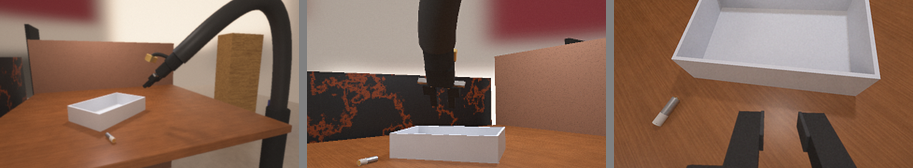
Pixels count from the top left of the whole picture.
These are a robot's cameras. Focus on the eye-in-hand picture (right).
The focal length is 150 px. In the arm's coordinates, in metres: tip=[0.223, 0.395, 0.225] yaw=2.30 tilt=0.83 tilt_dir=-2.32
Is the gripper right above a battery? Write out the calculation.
Battery: at (666, 111)
Going straight down, the gripper lands at: (780, 134)
Error right in the image: about -0.185 m
Error up in the image: about 0.031 m
Image right, in the arm's axes = (cos(yaw), sin(yaw)) = (cos(2.30), sin(2.30)) = (-0.666, 0.746)
Image up, in the arm's axes = (-sin(yaw), cos(yaw)) = (-0.746, -0.666)
Move = error right * image right + error up * image up = -0.185 * (-0.666, 0.746) + 0.031 * (-0.746, -0.666) = (0.100, -0.159) m
New position = tip + move = (0.223, 0.395) + (0.100, -0.159) = (0.323, 0.236) m
Length of the move = sqrt(0.100^2 + (-0.159)^2) = 0.188 m
Lined up (within 0.02 m)? 0.188 >= 0.02, so no
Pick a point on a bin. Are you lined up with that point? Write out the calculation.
Bin: at (782, 44)
Going straight down, the gripper lands at: (780, 134)
Error right in the image: about 0.008 m
Error up in the image: about 0.163 m
Image right, in the arm's axes = (cos(yaw), sin(yaw)) = (cos(2.30), sin(2.30)) = (-0.666, 0.746)
Image up, in the arm's axes = (-sin(yaw), cos(yaw)) = (-0.746, -0.666)
Move = error right * image right + error up * image up = 0.008 * (-0.666, 0.746) + 0.163 * (-0.746, -0.666) = (-0.127, -0.103) m
New position = tip + move = (0.223, 0.395) + (-0.127, -0.103) = (0.096, 0.292) m
Length of the move = sqrt((-0.127)^2 + (-0.103)^2) = 0.164 m
Lined up (within 0.02 m)? 0.164 >= 0.02, so no
